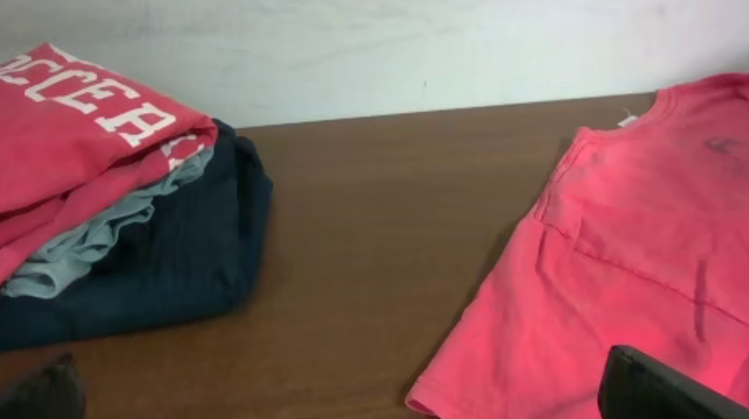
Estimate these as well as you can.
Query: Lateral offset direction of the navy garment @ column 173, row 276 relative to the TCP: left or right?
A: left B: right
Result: A
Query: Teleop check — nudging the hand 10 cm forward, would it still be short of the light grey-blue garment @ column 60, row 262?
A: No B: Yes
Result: B
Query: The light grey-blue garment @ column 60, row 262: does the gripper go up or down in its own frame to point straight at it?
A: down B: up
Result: A
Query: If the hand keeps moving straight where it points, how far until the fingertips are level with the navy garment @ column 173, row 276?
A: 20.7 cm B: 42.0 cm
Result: A
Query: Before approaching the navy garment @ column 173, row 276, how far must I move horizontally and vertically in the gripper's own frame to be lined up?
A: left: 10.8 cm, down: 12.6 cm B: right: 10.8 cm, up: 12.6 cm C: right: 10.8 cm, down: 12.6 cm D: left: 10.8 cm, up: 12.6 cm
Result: A
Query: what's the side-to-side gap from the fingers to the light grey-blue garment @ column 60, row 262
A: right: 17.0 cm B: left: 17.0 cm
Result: B
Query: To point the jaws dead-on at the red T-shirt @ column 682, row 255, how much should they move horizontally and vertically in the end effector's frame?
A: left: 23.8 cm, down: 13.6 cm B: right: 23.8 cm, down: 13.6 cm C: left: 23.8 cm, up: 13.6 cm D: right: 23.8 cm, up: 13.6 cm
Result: B
